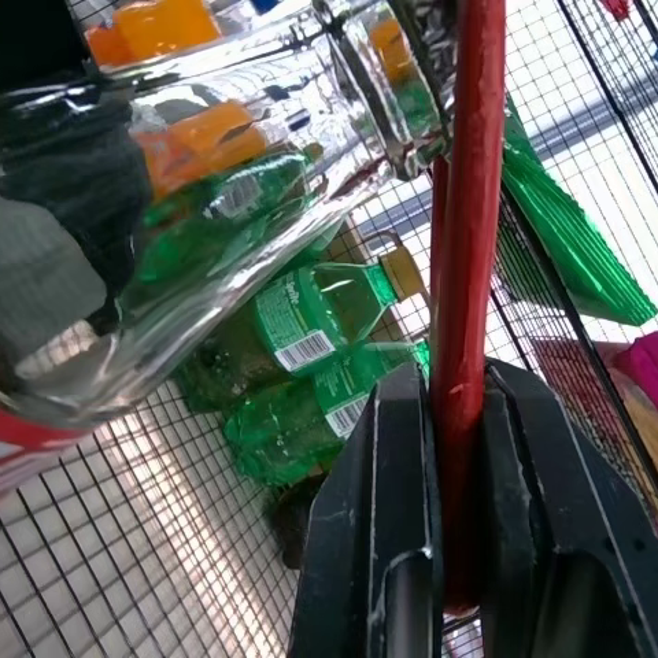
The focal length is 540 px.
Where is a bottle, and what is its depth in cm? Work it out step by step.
Position in the image: (313, 311)
Edge pixels: (182, 382), (414, 266)
Apparent size = √((414 - 182)² + (382 - 266)²) = 259 px
Real size ≈ 15.6 cm
Distance from the camera = focal length × real size / apparent size = 540 × 15.6 / 259 = 32.5 cm
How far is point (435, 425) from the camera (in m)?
0.07
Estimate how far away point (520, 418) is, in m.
0.07
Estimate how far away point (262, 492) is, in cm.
34.9
